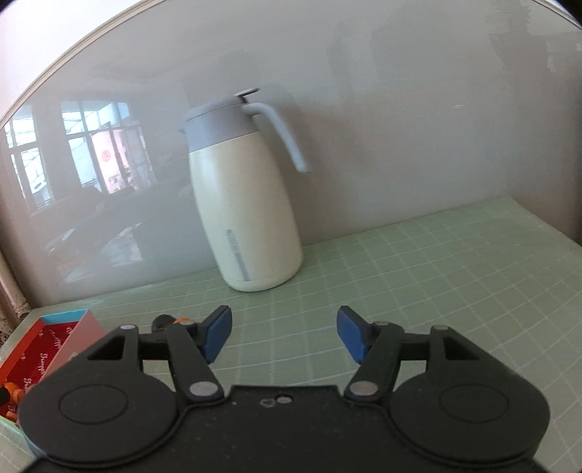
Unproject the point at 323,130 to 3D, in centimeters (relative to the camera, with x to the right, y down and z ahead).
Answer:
(6.6, -20.0, 43.0)

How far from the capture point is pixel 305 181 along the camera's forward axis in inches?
18.37

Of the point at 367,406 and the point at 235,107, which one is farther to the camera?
the point at 235,107

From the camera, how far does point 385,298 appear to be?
1.022ft

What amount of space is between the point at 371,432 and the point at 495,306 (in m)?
0.293

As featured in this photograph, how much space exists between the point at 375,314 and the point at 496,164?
459 millimetres

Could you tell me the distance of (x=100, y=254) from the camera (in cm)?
53.3

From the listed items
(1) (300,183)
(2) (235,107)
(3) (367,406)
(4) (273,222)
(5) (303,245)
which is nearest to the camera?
(3) (367,406)

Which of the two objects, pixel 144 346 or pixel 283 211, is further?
pixel 283 211

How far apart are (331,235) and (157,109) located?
407 millimetres

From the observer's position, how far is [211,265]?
0.535 m

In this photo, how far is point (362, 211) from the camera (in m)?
0.489

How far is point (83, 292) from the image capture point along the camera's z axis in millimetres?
578

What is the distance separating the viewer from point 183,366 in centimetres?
6.5

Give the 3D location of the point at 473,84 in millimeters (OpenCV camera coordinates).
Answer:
(381, -328, 370)

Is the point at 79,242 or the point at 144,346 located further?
the point at 79,242

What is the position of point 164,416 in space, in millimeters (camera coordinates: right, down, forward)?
(-25, 35, 45)

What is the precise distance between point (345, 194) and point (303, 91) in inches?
7.77

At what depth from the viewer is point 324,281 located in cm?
37.9

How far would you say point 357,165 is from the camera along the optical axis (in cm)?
45.4

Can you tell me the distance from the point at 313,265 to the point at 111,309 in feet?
1.339

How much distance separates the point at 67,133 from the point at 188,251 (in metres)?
0.402

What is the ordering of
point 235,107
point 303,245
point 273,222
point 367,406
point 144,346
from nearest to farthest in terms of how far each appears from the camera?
1. point 367,406
2. point 144,346
3. point 235,107
4. point 273,222
5. point 303,245
